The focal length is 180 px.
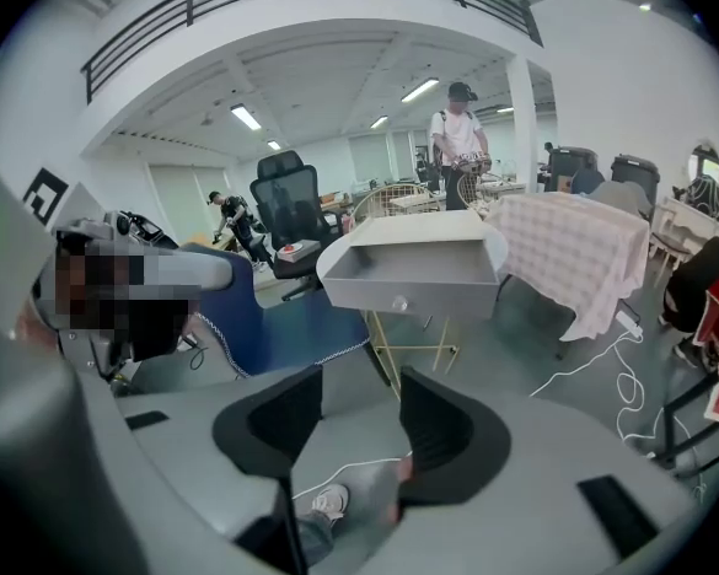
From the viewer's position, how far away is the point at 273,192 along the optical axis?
1236 mm

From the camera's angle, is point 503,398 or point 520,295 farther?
point 520,295

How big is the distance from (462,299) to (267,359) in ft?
1.854

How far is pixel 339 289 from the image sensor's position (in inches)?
10.79

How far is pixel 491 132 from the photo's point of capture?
13.391 ft

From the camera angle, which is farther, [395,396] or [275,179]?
[275,179]

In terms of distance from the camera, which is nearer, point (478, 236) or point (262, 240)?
point (478, 236)

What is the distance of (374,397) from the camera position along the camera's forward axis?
76.1 centimetres

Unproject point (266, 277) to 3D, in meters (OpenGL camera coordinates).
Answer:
(-1.360, 0.145, -2.540)

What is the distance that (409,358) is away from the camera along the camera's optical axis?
0.896 meters

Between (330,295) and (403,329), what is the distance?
2.820 ft

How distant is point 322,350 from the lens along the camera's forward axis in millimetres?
529

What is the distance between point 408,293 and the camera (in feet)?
0.752

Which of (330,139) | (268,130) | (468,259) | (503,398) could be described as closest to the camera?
(468,259)

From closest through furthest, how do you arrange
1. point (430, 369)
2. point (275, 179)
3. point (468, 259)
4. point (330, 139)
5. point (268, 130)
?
1. point (468, 259)
2. point (430, 369)
3. point (275, 179)
4. point (268, 130)
5. point (330, 139)

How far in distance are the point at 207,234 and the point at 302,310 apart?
4.650 metres

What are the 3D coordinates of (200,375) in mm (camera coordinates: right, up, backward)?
(-1120, -633, -1018)

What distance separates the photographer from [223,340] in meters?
0.348

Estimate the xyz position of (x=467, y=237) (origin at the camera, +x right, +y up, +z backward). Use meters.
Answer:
(0.165, 0.075, -0.253)

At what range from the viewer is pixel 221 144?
127.21 inches

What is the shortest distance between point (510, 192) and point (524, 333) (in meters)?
2.178

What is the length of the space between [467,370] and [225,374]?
1.418 meters

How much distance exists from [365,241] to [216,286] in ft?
0.848
